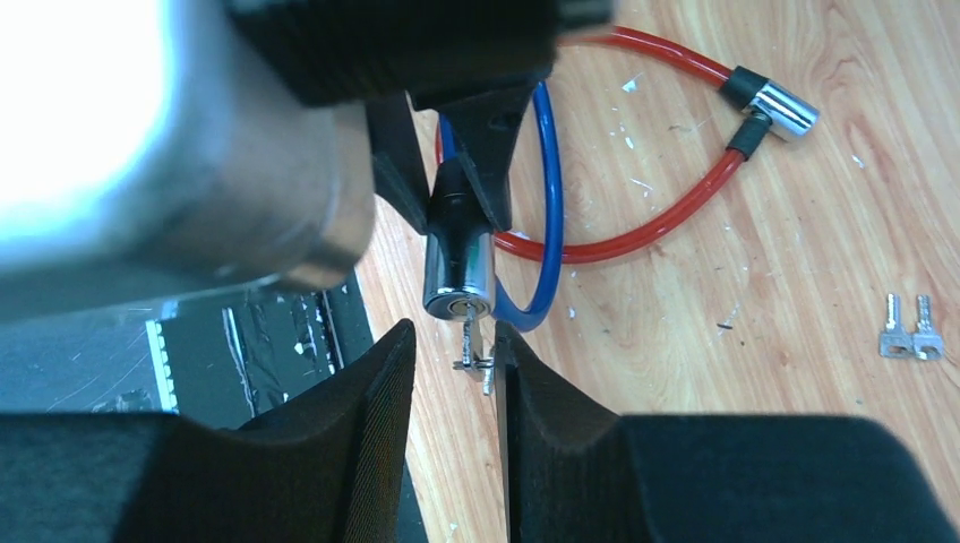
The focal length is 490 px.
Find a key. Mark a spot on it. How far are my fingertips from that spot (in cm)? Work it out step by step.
Where the fingertips would meet: at (456, 332), depth ~ 14.9 cm
Key: at (928, 342), depth ~ 30.8 cm
Forward = object depth - fingertip depth = 30.8 - 14.9 = 15.9 cm
Right of the fingertips ~ 29.5 cm
Down from the fingertips ~ 2.7 cm
Total distance = sqrt(forward**2 + right**2 + down**2) = sqrt(15.9**2 + 29.5**2 + 2.7**2) = 33.6 cm
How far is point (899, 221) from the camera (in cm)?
31.9
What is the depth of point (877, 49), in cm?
33.1
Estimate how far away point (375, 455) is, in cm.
8.7
